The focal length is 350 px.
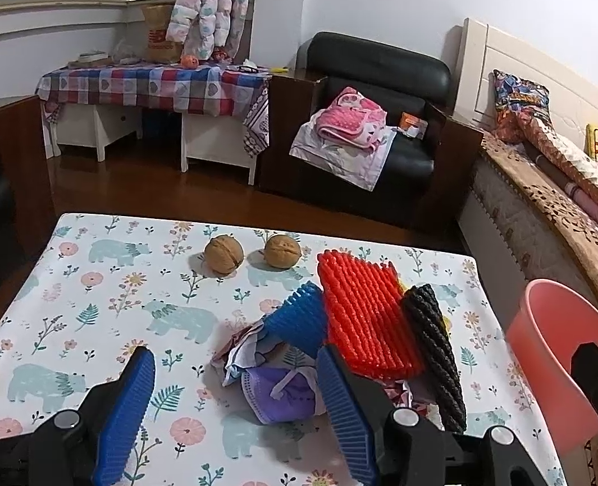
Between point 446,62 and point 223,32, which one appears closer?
point 223,32

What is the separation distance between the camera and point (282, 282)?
13.35 inches

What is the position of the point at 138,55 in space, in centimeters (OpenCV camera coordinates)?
(-92.7, -118.6, 174.1)

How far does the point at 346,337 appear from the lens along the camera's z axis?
18.8cm

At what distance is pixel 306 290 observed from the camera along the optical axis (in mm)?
232

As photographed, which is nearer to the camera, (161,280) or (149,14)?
(161,280)

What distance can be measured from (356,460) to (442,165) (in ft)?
4.763

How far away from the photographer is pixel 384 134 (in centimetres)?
142.6

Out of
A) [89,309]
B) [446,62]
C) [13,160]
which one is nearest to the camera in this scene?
[89,309]

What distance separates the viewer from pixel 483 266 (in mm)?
1150

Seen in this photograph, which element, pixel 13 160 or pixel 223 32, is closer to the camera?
pixel 13 160

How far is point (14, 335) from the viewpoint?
0.678 feet

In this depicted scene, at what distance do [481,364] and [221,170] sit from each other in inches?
63.62

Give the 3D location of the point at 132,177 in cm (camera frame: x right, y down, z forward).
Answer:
(-82.0, -34.0, 156.8)

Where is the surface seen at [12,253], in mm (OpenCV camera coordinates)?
(-862, 19, 790)

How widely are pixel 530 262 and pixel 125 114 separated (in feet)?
6.792

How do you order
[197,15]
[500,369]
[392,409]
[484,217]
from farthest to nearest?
[197,15], [484,217], [500,369], [392,409]

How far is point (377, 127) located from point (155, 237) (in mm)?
1197

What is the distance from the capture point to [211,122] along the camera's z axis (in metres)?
1.495

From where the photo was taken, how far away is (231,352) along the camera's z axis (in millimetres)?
233

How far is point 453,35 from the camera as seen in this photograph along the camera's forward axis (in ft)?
5.381

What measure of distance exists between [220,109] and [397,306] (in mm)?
1411

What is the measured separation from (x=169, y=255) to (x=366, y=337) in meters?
0.229
